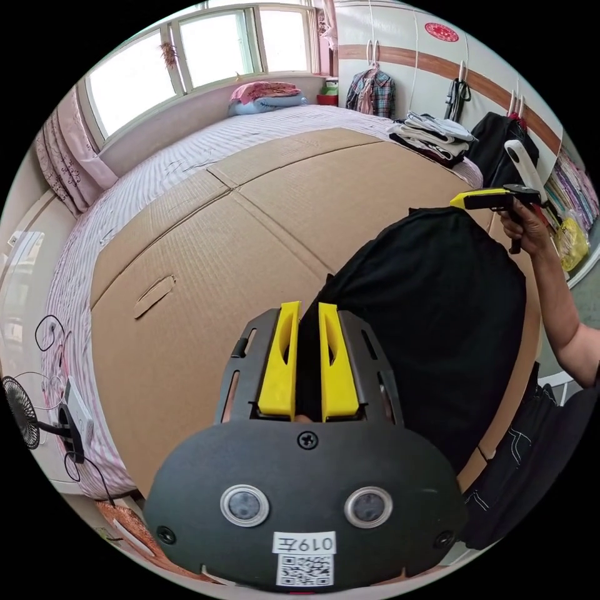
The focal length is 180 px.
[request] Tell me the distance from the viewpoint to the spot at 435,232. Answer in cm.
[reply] 30.2 cm
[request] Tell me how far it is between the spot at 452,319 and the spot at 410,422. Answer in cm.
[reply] 17.8 cm
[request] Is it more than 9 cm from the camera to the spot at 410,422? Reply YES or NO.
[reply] YES
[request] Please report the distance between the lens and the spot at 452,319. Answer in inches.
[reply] 9.0 in
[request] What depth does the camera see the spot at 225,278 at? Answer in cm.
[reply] 30.3 cm
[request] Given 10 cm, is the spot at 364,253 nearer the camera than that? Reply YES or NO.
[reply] NO
